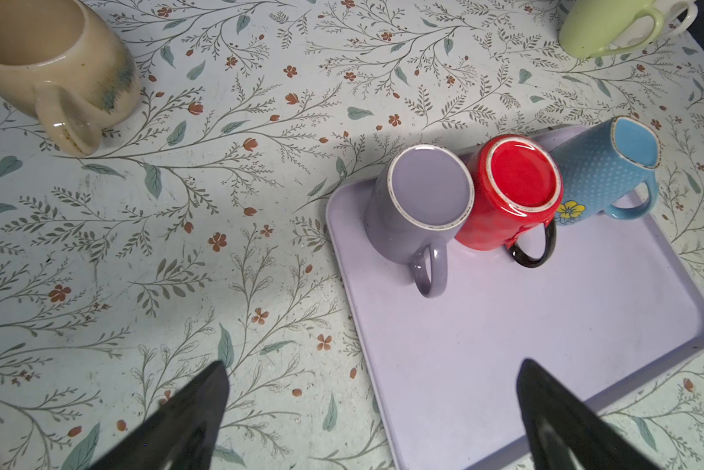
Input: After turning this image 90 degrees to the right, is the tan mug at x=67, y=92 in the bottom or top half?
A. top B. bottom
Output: A
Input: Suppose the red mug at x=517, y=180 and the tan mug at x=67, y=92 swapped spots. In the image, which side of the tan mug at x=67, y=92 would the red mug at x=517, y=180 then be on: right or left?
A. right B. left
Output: B
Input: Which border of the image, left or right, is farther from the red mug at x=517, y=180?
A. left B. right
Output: A
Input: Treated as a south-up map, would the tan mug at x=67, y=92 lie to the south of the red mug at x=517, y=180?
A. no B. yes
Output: B
